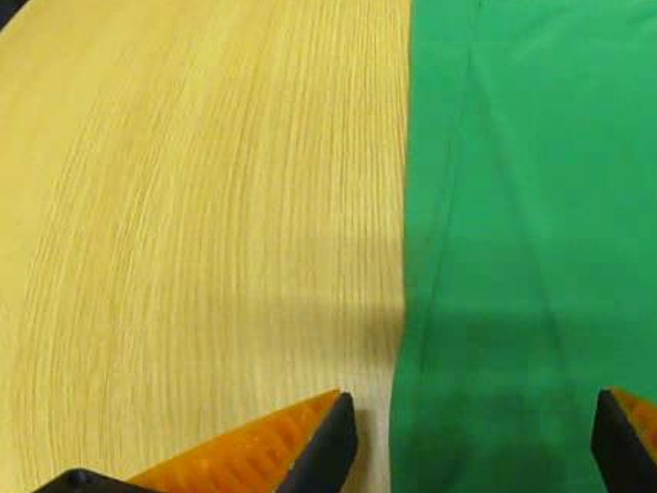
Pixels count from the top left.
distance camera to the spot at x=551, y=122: 22 cm.
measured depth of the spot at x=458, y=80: 24 cm.
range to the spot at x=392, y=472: 16 cm.
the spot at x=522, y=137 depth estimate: 22 cm.
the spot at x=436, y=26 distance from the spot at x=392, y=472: 27 cm.
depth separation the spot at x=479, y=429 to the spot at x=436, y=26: 11 cm.
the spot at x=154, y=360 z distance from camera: 20 cm.
